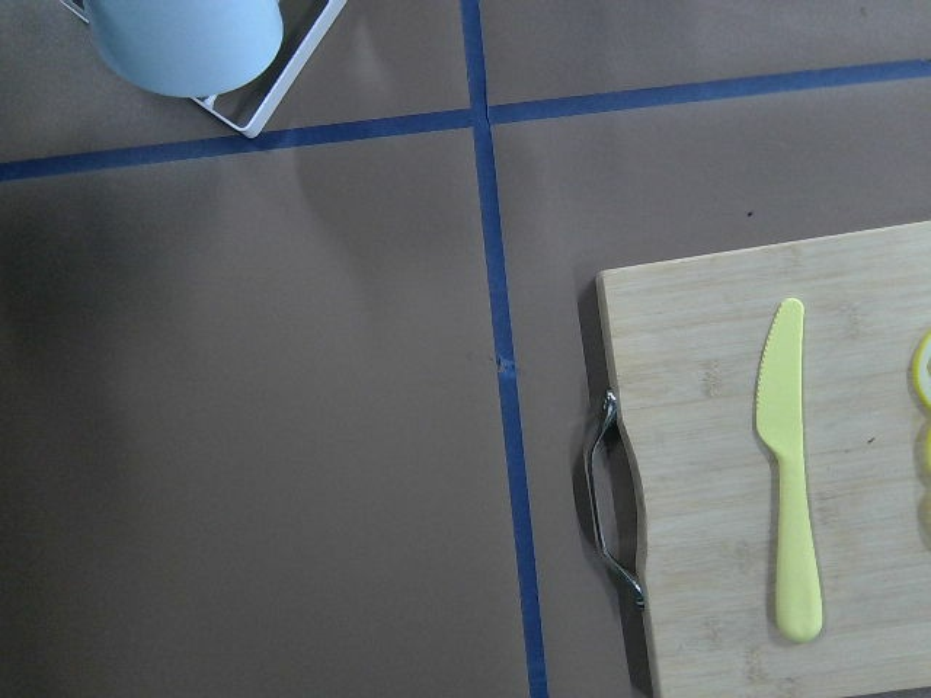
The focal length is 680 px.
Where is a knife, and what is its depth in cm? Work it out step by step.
Pixel: (780, 428)
Edges: (776, 313), (796, 642)
Apparent span = √((796 − 776)² + (642 − 313)²) = 330 px
True span ≈ 17.1 cm
Depth = focal length × true span / apparent span = 680 × 17.1 / 330 = 35.2 cm
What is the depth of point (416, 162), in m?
0.364
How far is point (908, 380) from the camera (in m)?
0.346
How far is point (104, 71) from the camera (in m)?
0.368
